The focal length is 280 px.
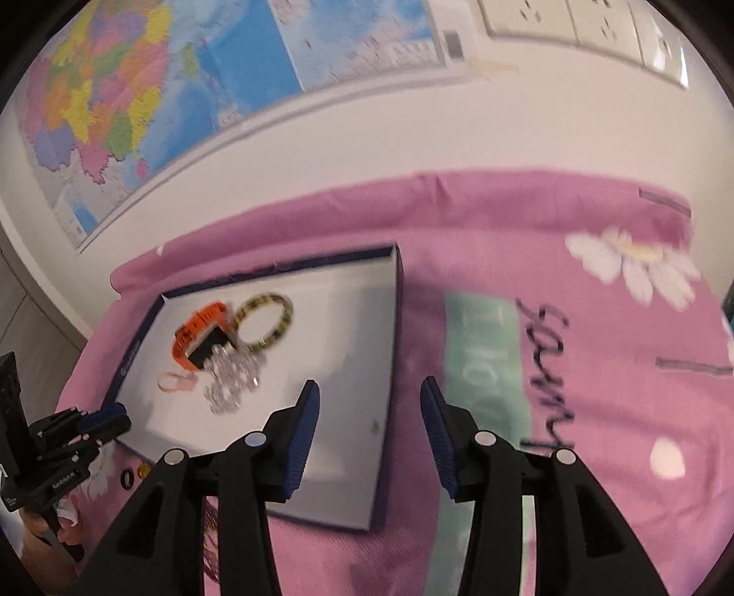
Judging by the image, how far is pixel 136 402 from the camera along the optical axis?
0.687 ft

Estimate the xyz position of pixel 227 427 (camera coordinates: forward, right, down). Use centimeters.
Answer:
(17.1, -10.0, 7.8)

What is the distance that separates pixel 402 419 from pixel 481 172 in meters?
0.23

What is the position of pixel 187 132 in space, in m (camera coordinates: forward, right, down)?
(0.229, -0.216, -0.221)

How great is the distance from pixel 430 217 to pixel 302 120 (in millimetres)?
162

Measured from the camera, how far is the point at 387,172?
0.26 meters

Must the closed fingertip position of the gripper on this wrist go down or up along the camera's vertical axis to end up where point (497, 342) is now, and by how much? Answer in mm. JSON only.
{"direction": "up", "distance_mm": 22}

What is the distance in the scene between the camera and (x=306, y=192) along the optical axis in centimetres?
28.7

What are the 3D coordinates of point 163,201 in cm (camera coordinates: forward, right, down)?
(31.2, -30.7, -17.3)

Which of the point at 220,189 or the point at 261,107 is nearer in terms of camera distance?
the point at 261,107

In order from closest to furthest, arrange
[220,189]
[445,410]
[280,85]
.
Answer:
[445,410]
[280,85]
[220,189]

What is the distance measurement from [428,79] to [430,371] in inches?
9.47

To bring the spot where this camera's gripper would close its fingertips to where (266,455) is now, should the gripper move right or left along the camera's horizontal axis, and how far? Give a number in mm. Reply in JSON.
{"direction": "left", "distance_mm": 31}

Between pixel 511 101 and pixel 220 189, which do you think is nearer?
pixel 511 101

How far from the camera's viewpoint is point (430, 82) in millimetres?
177

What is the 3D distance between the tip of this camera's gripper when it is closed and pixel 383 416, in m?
0.03

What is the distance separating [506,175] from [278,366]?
263mm

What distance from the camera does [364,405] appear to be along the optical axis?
0.16 m

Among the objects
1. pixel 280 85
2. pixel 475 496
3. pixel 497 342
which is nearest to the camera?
pixel 475 496

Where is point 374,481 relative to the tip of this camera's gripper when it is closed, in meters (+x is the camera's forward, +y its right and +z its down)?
(0.000, 0.002, 0.049)

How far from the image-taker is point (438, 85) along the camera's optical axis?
17.9cm

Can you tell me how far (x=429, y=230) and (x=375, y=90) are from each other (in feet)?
0.47

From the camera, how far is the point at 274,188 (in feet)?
0.94

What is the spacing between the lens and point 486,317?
0.17 metres

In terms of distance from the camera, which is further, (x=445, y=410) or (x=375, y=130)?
(x=375, y=130)

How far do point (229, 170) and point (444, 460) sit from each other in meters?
0.35

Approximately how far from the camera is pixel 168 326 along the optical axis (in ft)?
0.89
